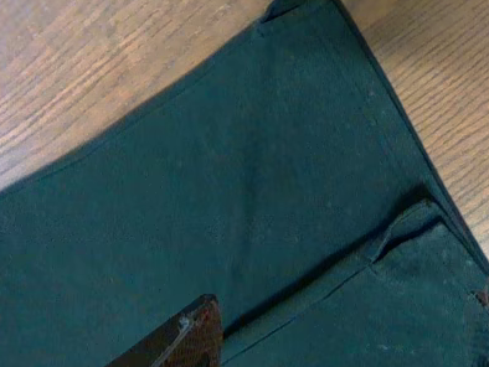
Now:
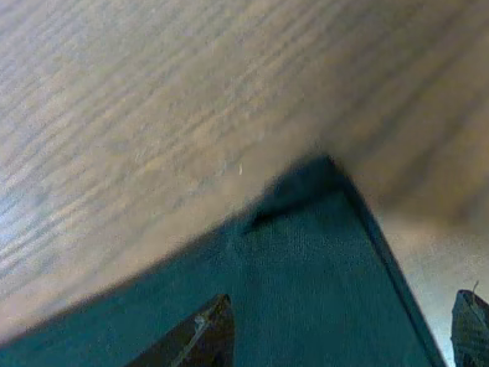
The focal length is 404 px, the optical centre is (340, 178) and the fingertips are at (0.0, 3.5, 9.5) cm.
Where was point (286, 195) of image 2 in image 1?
out of view
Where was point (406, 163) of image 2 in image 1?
out of view
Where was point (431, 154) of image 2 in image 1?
out of view
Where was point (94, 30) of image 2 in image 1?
out of view
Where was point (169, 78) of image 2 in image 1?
out of view
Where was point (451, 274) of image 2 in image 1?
[395, 35]
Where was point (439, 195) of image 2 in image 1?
out of view
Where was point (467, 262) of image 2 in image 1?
[404, 25]
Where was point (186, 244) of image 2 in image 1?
[222, 46]
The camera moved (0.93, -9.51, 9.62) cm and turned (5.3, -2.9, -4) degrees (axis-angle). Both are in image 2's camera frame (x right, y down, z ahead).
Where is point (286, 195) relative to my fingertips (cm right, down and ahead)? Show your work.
In image 1: out of view, so can't triangulate
Depth ≈ 16.6 cm
Right of the camera = (x − centre x) × depth / focal length = (286 − 340) × 16.6 / 404 = -2.2 cm
Down from the camera = (y − centre y) × depth / focal length = (195 − 178) × 16.6 / 404 = 0.7 cm
Offset = (right, down, depth) − fingertips = (-2.2, 0.7, 16.6) − (0.0, 3.5, 9.5) = (-2.2, -2.8, 7.1) cm
If I closed now, would that point be between the fingertips? no
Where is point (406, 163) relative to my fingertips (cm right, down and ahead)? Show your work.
In image 1: out of view, so can't triangulate
Depth ≈ 15.5 cm
Right of the camera = (x − centre x) × depth / focal length = (406 − 340) × 15.5 / 404 = 2.5 cm
Down from the camera = (y − centre y) × depth / focal length = (163 − 178) × 15.5 / 404 = -0.6 cm
Offset = (right, down, depth) − fingertips = (2.5, -0.6, 15.5) − (0.0, 3.5, 9.5) = (2.5, -4.1, 6.0) cm
If I closed now, would that point be between the fingertips? no
